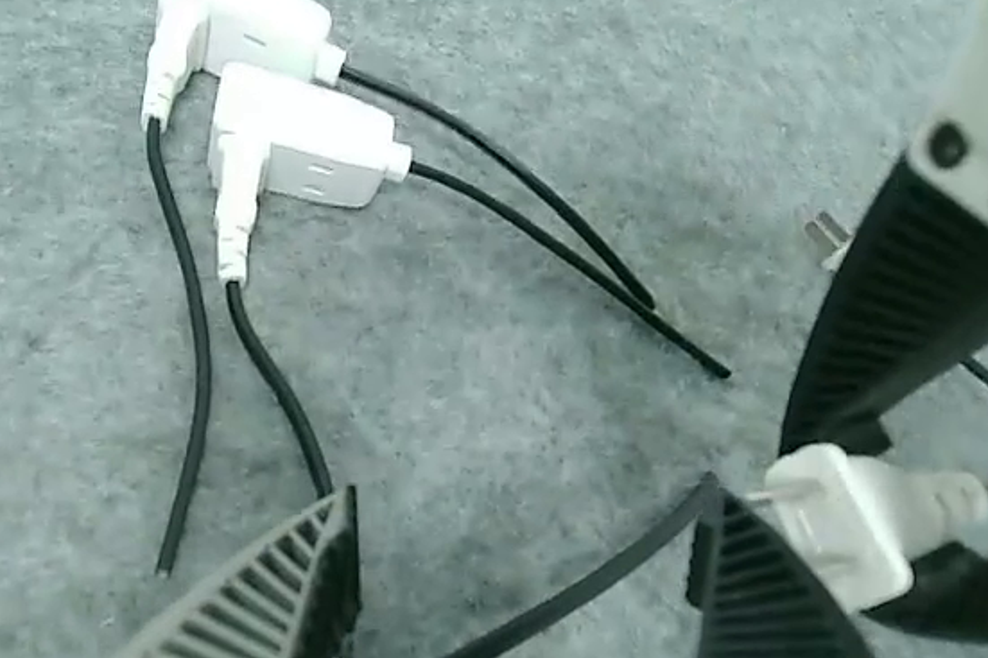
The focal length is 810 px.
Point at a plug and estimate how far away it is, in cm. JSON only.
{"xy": [226, 13], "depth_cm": 24.8}
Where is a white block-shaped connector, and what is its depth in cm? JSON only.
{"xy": [858, 515], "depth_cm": 11.9}
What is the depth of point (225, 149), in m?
0.224
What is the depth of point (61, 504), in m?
0.179
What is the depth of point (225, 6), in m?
0.247
